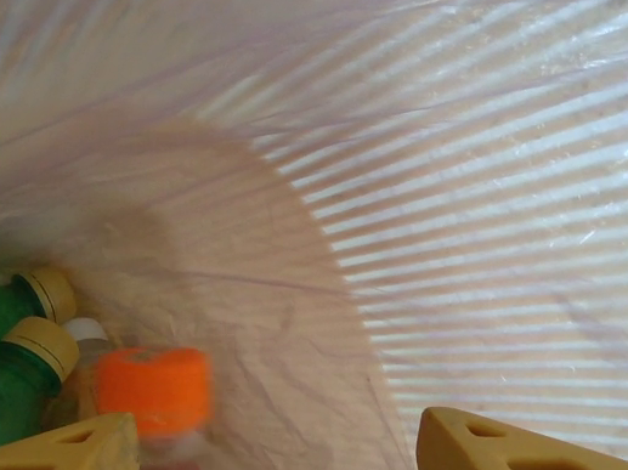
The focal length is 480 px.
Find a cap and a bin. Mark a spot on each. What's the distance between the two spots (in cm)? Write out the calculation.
Cap: at (39, 335), depth ≈ 19.6 cm
Bin: at (368, 183), depth ≈ 12.4 cm
Difference in the image plane ≈ 13.1 cm
Depth difference = 19.6 − 12.4 = 7.2 cm
Distance = √(difference in the image plane² + depth difference²) = √(13.1² + 7.2²) = 14.9 cm
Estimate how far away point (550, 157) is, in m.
0.098
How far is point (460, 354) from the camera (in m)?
0.131
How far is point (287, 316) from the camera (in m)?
0.165
